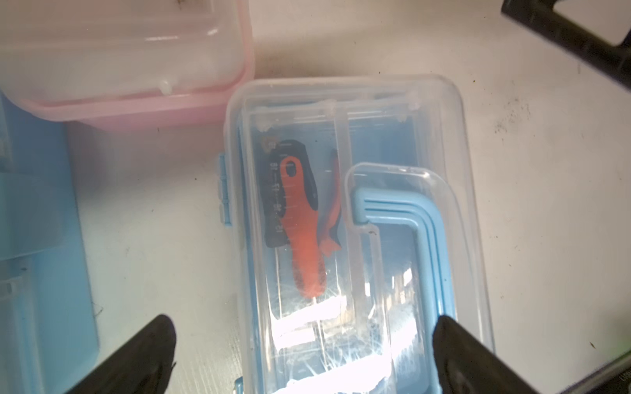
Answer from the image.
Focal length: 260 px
Q1. How much extra depth does point (220, 217) have over point (17, 272), in mm? No need to be exact. Tell me briefly.
A1. 91 mm more distance.

Q2. Range to point (76, 250), in mm? No need to be exact. Tell me briefly.
A2. Depth: 210 mm.

Q3. At what distance from the camera does point (52, 324) appear, in mm? No need to be exact. Tell me briefly.
A3. Approximately 173 mm.

Q4. Please report the distance between the lens and point (507, 114). I need it in mm. No need to be exact. Tell me briefly.
A4. I'd estimate 309 mm.

